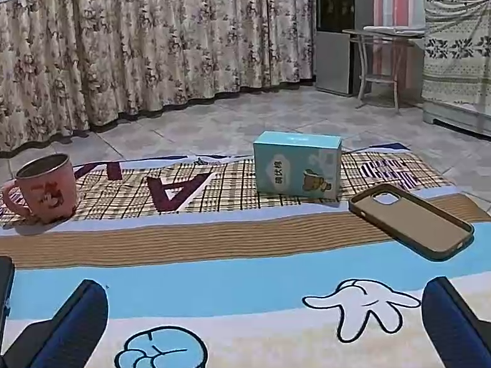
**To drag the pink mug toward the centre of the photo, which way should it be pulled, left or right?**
right

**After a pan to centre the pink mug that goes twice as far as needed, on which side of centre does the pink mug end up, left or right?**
right

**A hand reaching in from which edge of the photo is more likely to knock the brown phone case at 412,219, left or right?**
right

